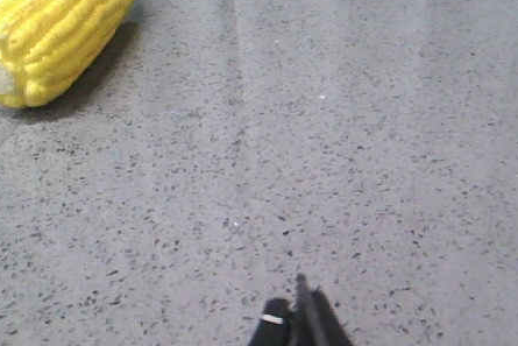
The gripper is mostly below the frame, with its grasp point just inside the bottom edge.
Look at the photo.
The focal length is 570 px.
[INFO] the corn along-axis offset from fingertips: 17.3cm
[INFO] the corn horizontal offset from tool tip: 12.5cm to the left
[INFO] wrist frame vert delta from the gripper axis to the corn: 3.7cm up
